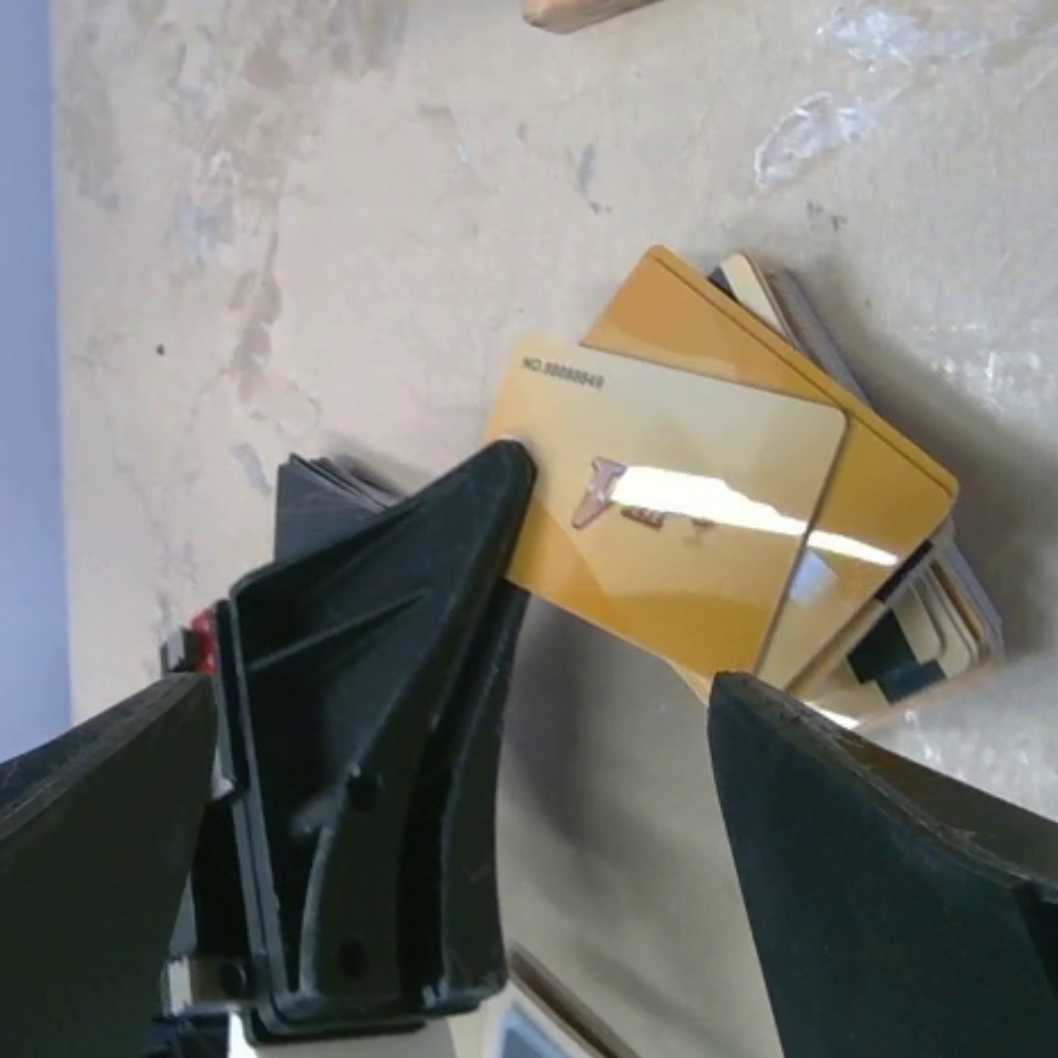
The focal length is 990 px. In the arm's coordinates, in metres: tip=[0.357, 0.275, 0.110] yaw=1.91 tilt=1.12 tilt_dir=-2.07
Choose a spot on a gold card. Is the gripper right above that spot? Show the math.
Gold card: at (680, 456)
Where the gripper would land: (719, 653)
Gap right in the picture ≈ -0.014 m
Gap up in the picture ≈ 0.037 m
Picture right, in the arm's axes = (cos(yaw), sin(yaw)) = (cos(1.91), sin(1.91)) = (-0.333, 0.943)
Picture up, in the arm's axes = (-sin(yaw), cos(yaw)) = (-0.943, -0.333)
Move = gap right × picture right + gap up × picture up = -0.014 × (-0.333, 0.943) + 0.037 × (-0.943, -0.333) = (-0.030, -0.026) m
Goal = tip + move = (0.357, 0.275) + (-0.030, -0.026) = (0.327, 0.249) m
Distance to move = √((-0.030)² + (-0.026)²) = 0.040 m
Lined up (within 0.02 m)? 0.040 ≥ 0.02, so no
